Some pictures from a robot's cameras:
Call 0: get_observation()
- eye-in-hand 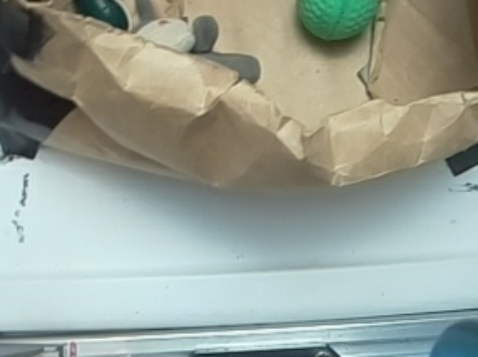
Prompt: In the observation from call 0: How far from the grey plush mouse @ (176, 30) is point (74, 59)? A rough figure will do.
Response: 9 centimetres

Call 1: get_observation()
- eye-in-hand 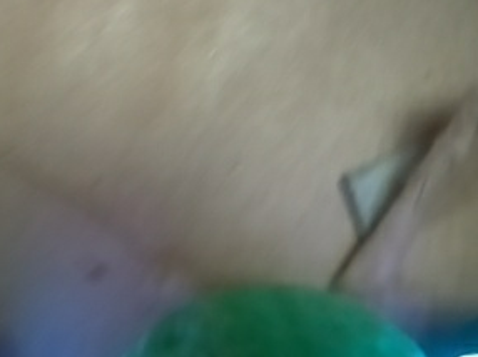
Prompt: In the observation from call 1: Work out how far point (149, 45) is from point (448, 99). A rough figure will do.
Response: 4 centimetres

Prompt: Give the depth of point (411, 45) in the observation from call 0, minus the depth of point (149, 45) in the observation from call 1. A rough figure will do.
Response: 23 centimetres

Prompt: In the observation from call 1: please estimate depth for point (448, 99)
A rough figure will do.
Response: 8 centimetres

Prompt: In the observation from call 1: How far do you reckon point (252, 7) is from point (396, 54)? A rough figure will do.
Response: 2 centimetres

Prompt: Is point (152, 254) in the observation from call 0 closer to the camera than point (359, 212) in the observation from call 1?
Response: no

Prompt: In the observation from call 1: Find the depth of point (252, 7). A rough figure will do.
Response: 7 centimetres

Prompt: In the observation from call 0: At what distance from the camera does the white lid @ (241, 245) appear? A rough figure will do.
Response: 29 centimetres

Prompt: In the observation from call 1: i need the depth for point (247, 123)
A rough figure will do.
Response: 7 centimetres

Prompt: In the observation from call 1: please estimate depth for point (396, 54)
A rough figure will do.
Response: 8 centimetres

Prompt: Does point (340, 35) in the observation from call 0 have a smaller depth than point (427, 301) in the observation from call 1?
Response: no

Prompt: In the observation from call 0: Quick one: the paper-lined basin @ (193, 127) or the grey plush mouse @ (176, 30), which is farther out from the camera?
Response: the grey plush mouse

